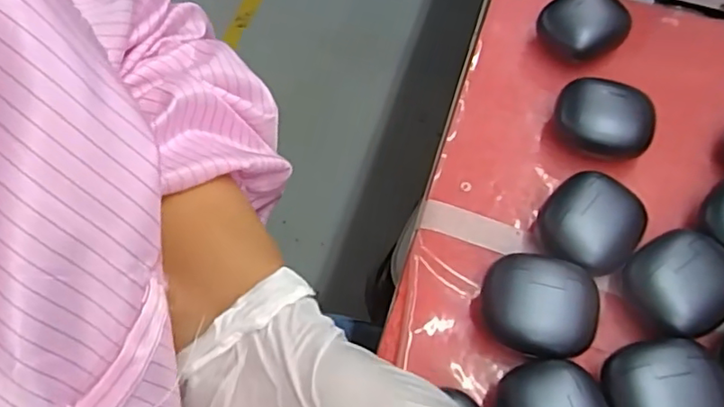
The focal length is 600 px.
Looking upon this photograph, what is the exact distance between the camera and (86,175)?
149 mm

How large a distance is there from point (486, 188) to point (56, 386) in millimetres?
261

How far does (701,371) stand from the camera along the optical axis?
27.3 centimetres

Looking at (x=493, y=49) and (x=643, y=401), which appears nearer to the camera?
(x=643, y=401)

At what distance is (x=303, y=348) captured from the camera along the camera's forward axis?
181 millimetres

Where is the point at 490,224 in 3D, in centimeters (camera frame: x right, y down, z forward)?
(7.4, 1.2, 34.6)

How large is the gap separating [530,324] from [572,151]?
0.121 metres

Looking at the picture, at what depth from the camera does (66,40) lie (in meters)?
0.145

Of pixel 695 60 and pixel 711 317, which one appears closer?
pixel 711 317

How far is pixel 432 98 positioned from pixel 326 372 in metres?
1.203

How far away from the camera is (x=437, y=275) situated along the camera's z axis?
0.331m

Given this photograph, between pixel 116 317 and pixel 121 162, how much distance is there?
4.1 centimetres

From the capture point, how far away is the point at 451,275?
0.330 meters

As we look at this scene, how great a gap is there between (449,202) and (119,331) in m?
0.231

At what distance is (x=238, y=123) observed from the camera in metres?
0.269

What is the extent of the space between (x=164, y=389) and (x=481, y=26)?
0.345 meters

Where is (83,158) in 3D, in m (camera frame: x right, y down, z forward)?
(-0.069, -0.011, 0.148)

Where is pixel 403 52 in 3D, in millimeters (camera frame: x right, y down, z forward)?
(97, -348, 1386)

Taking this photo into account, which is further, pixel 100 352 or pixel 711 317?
pixel 711 317

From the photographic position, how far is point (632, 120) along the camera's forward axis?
1.149 feet

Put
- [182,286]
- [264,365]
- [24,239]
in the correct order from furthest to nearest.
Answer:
[182,286] > [264,365] > [24,239]

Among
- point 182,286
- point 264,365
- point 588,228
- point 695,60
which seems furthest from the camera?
point 695,60

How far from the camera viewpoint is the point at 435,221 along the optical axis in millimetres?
350
